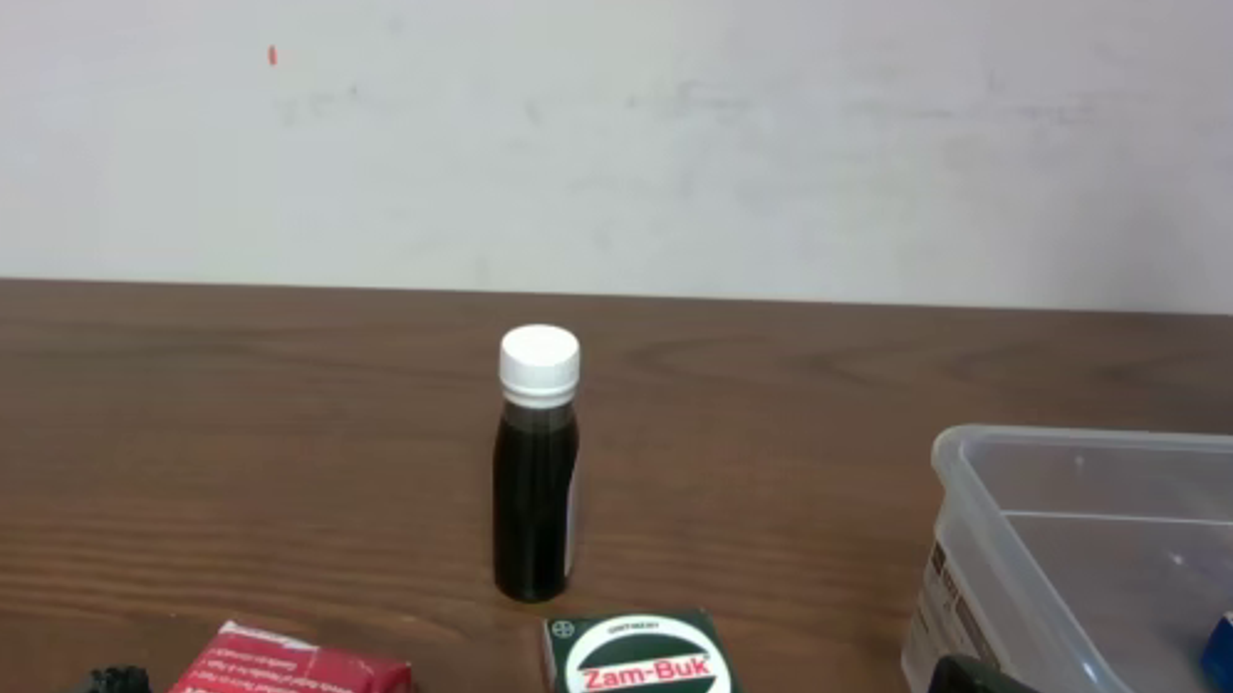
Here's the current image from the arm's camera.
Q1. Please work out how wide the white cap is. Use metres. Round it.
A1. 0.03 metres

Q2. how far away is the white cap @ 540,352 from the container @ 1117,535
Use metres. Round it.
A2. 0.22 metres

